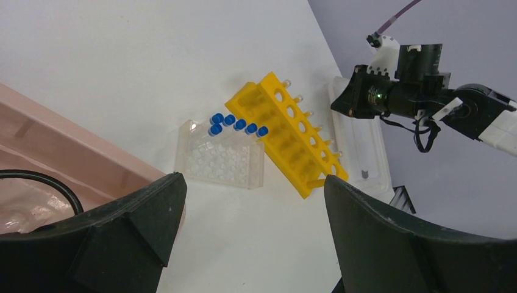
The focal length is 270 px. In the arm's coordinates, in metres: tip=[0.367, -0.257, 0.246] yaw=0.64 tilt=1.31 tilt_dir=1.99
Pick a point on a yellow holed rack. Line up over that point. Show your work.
Yellow holed rack: pixel (286, 146)
Going straight down, the gripper lands at: (141, 212)
Offset right in the picture ≈ 0.234 m
Offset up in the picture ≈ 0.137 m
Picture right, in the arm's axes = (cos(yaw), sin(yaw)) = (cos(0.64), sin(0.64)) = (0.802, 0.597)
Picture up, in the arm's axes = (-sin(yaw), cos(yaw)) = (-0.597, 0.802)
Move = offset right × picture right + offset up × picture up = 0.234 × (0.802, 0.597) + 0.137 × (-0.597, 0.802) = (0.106, 0.250) m
New position = tip + move = (0.367, -0.257) + (0.106, 0.250) = (0.473, -0.007) m
Distance to move = √(0.106² + 0.250²) = 0.272 m
Lined up before moving (within 0.02 m)? 0.272 ≥ 0.02, so no
